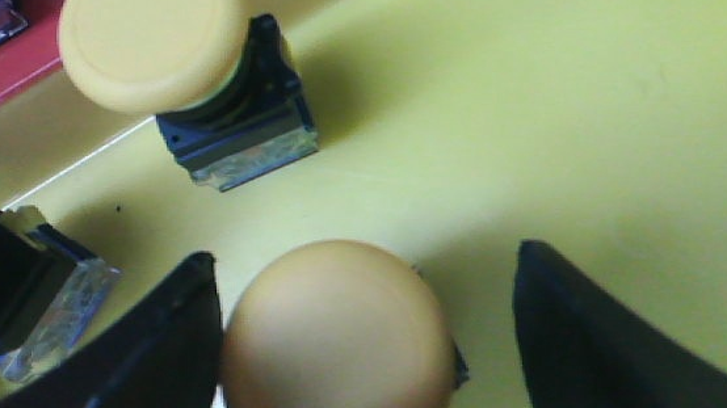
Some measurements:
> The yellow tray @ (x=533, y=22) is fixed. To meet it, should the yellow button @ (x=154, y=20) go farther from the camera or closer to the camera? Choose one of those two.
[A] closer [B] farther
[B] farther
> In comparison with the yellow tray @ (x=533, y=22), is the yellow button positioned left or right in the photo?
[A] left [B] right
[A] left
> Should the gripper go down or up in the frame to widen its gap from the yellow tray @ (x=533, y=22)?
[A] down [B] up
[A] down
